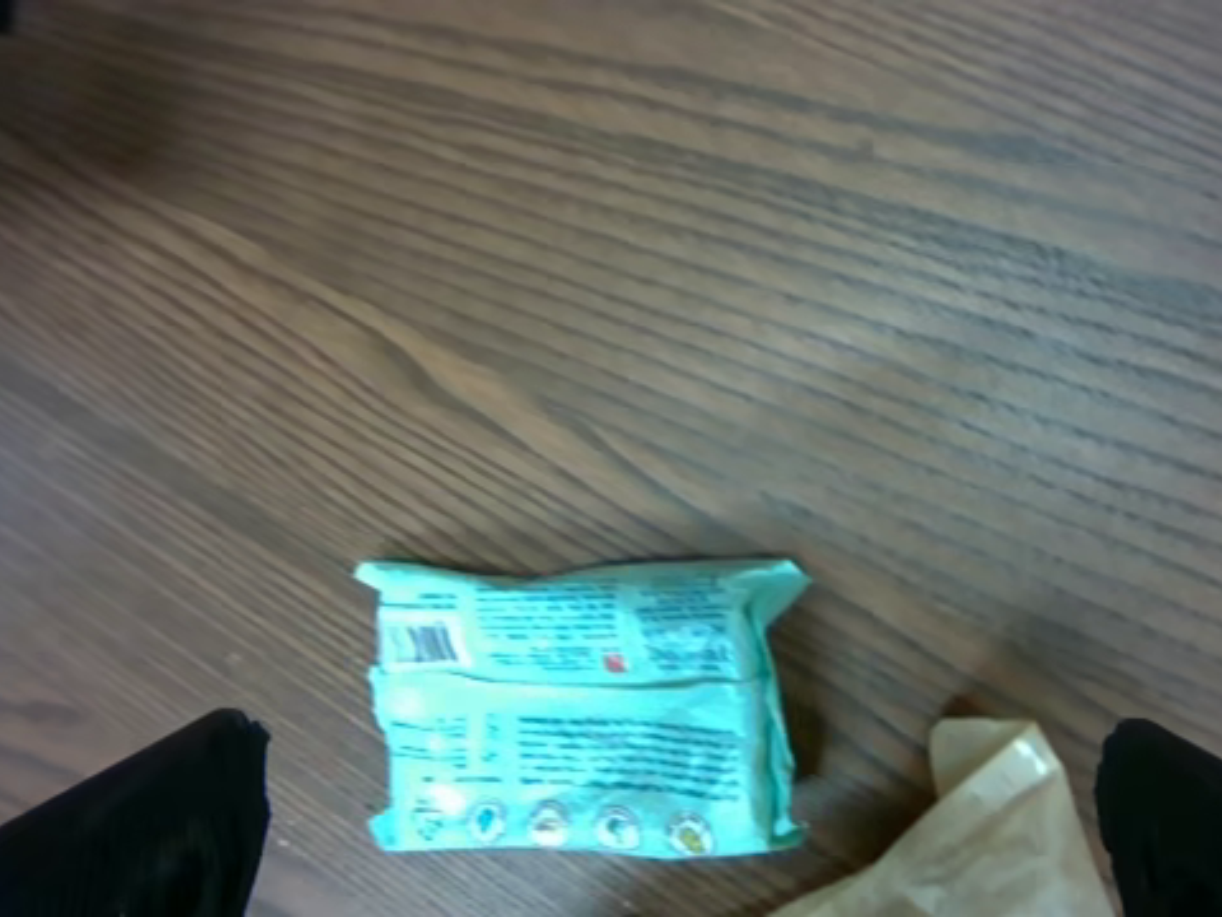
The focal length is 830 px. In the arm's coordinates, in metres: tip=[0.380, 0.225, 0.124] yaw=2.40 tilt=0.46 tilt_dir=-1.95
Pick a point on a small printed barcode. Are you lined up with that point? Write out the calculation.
Small printed barcode: pixel (423, 645)
Going straight down, the gripper lands at: (782, 595)
Error right in the picture ~ -0.098 m
Error up in the picture ~ -0.018 m
Picture right, in the arm's axes = (cos(yaw), sin(yaw)) = (cos(2.40), sin(2.40)) = (-0.737, 0.675)
Picture up, in the arm's axes = (-sin(yaw), cos(yaw)) = (-0.675, -0.737)
Move = error right * picture right + error up * picture up = -0.098 * (-0.737, 0.675) + (-0.018) * (-0.675, -0.737) = (0.084, -0.053) m
Goal = tip + move = (0.380, 0.225) + (0.084, -0.053) = (0.464, 0.172) m
Distance to move = sqrt(0.084**2 + (-0.053)**2) = 0.099 m
Lined up (within 0.02 m)? 0.099 >= 0.02, so no
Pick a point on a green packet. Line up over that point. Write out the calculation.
Green packet: pixel (576, 686)
Going straight down, the gripper lands at: (782, 595)
Error right in the picture ~ -0.052 m
Error up in the picture ~ -0.025 m
Picture right, in the arm's axes = (cos(yaw), sin(yaw)) = (cos(2.40), sin(2.40)) = (-0.737, 0.675)
Picture up, in the arm's axes = (-sin(yaw), cos(yaw)) = (-0.675, -0.737)
Move = error right * picture right + error up * picture up = -0.052 * (-0.737, 0.675) + (-0.025) * (-0.675, -0.737) = (0.055, -0.017) m
Goal = tip + move = (0.380, 0.225) + (0.055, -0.017) = (0.435, 0.208) m
Distance to move = sqrt(0.055**2 + (-0.017)**2) = 0.058 m
Lined up to begin with (within 0.02 m)? 0.058 >= 0.02, so no
